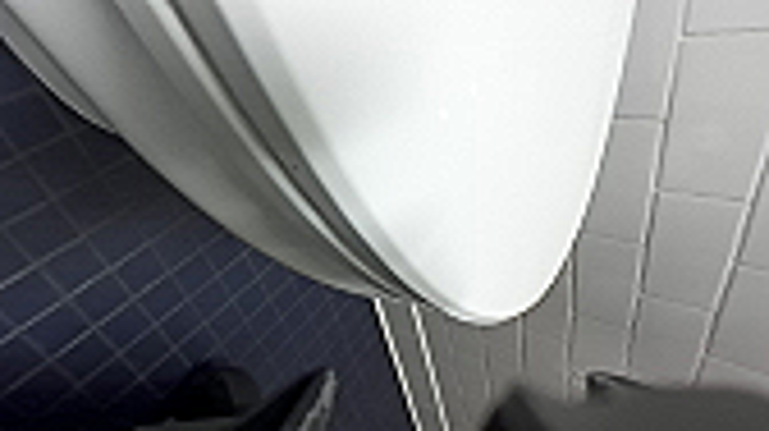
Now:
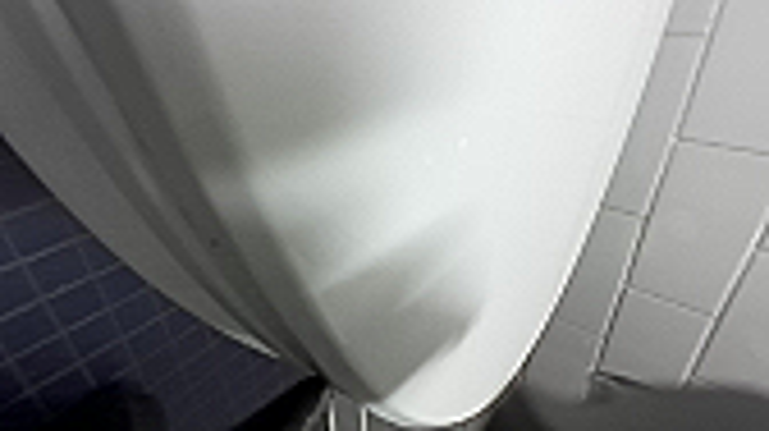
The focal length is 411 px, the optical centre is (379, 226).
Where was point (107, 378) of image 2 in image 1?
[199, 359]
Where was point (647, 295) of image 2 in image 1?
[676, 194]
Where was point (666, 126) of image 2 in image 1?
[670, 20]
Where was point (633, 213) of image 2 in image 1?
[651, 116]
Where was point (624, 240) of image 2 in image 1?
[645, 151]
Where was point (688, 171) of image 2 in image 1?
[698, 66]
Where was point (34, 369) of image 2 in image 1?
[140, 358]
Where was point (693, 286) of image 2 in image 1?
[719, 176]
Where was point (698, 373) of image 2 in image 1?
[737, 258]
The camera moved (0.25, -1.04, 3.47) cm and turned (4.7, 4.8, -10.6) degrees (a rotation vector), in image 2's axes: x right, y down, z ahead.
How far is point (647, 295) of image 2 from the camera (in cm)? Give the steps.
Match in image 1: (676, 194)
Lens distortion: small
With the camera's turn undone = (676, 194) rotated by (-4.7, -4.8, 10.6) degrees = (625, 278)
Shift in x = 625 − 647 = -22 px
Pixels from centre = 625 − 379 = 246 px
Depth = (focal length × move right − pixels from centre × move ahead) ÷ shift = (411 × 0.25 − 246 × 3.47) ÷ (-22) = (102.75 − 853.62) ÷ (-22) = -750.87 ÷ (-22) = 34.1 cm
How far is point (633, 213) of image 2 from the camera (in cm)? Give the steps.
Match in image 1: (651, 116)
Lens distortion: small
With the camera's turn undone = (651, 116) rotated by (-4.7, -4.8, 10.6) degrees = (612, 201)
Shift in x = 612 − 633 = -21 px
Pixels from centre = 612 − 379 = 233 px
Depth = (focal length × move right − pixels from centre × move ahead) ÷ shift = (411 × 0.25 − 233 × 3.47) ÷ (-21) = (102.75 − 808.51) ÷ (-21) = -705.76 ÷ (-21) = 33.6 cm
